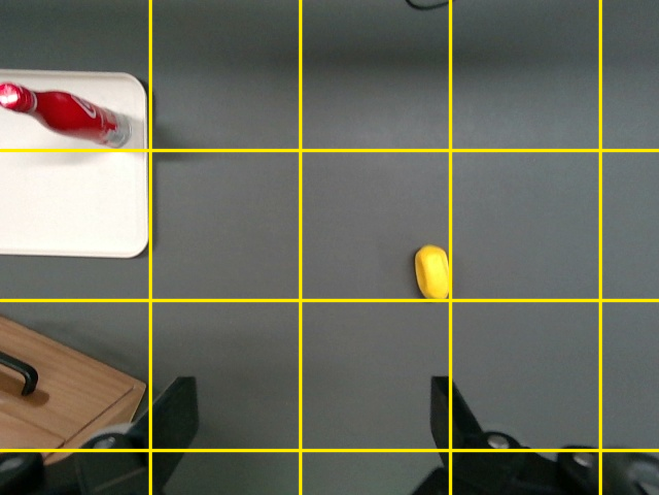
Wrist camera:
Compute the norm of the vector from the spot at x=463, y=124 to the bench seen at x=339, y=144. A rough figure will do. 184 millimeters
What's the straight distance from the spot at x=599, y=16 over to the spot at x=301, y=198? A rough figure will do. 504 millimeters
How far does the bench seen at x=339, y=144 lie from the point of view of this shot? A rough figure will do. 584 millimeters
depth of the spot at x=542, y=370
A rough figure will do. 618 millimeters
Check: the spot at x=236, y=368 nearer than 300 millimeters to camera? no
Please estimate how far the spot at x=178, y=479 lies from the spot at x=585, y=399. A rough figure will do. 662 millimeters
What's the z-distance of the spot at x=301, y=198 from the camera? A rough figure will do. 592 millimeters
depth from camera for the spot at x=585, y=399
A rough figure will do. 623 millimeters
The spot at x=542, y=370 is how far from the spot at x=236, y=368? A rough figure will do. 478 millimeters
